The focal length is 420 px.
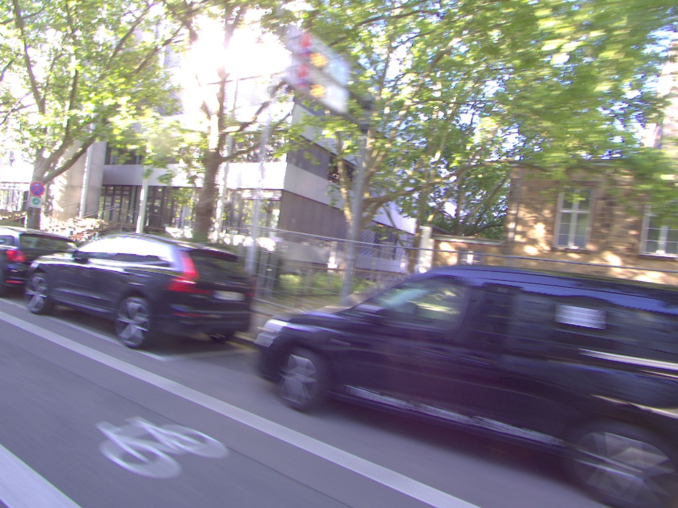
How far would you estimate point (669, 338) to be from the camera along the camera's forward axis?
4373mm

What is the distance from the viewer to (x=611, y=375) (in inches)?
134

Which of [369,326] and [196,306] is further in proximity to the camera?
[196,306]

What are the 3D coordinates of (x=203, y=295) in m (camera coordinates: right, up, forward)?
(-1.97, -0.59, 6.11)

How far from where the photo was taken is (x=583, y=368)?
3.43 meters

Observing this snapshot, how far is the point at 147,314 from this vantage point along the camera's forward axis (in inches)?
232

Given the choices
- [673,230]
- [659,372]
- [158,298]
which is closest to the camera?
[659,372]

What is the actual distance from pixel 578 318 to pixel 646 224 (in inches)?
773

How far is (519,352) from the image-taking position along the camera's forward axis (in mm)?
3647

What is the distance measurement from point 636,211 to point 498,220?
18.6 metres

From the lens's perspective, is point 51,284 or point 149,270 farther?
point 51,284

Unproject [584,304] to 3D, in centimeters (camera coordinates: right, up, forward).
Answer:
(214, -42, 362)

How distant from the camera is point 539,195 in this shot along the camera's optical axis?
2136 centimetres

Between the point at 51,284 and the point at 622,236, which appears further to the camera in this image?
the point at 622,236

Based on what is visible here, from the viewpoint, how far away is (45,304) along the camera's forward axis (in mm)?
7341

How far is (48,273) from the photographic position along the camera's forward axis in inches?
288

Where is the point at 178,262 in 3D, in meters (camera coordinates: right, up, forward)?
(-2.34, -0.12, 6.11)

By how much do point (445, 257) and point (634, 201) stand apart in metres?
9.14

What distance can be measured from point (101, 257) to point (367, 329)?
5.02m

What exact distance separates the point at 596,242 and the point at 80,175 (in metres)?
35.0

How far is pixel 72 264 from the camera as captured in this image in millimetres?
7100

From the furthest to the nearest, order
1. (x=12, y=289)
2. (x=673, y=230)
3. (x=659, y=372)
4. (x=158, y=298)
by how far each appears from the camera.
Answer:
(x=673, y=230) > (x=12, y=289) > (x=158, y=298) > (x=659, y=372)

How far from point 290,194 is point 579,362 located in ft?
82.7
